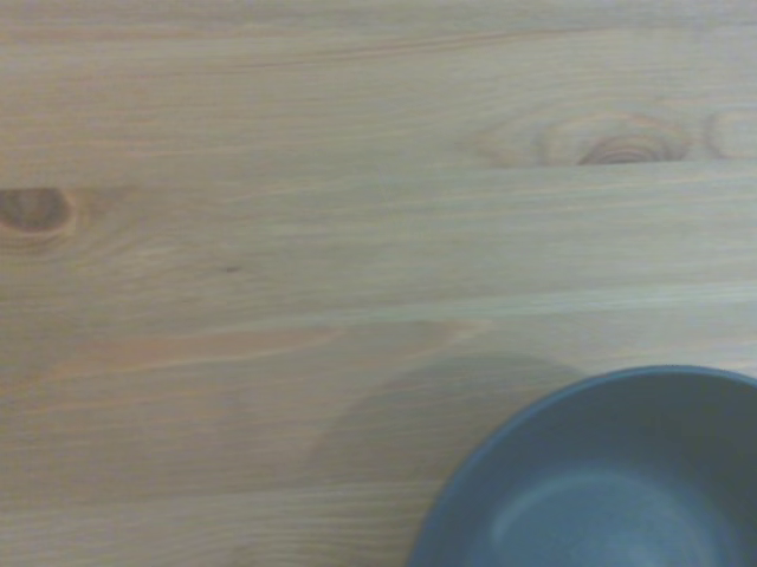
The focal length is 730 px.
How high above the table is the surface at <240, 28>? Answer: Around 0.0 centimeters.
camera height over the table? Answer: Around 21.2 centimeters.
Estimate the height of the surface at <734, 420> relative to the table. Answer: Around 3.3 centimeters.
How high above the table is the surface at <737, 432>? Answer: Around 2.9 centimeters.
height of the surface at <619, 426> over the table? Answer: Around 2.2 centimeters.
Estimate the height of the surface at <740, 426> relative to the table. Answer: Around 3.2 centimeters.
